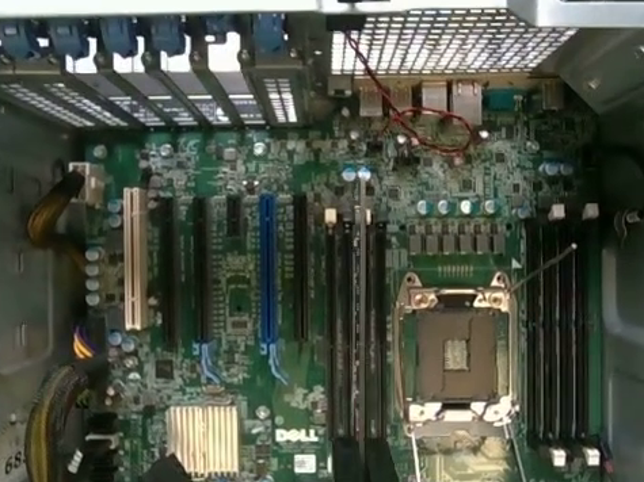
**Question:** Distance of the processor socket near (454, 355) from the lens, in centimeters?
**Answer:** 33.3cm

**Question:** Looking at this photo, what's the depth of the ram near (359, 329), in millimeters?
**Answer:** 330mm

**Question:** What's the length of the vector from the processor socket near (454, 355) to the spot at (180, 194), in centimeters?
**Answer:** 19.9cm

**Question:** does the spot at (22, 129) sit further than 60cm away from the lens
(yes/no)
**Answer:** no

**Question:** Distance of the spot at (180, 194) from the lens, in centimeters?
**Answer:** 33.6cm

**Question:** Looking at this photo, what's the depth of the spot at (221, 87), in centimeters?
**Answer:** 25.6cm

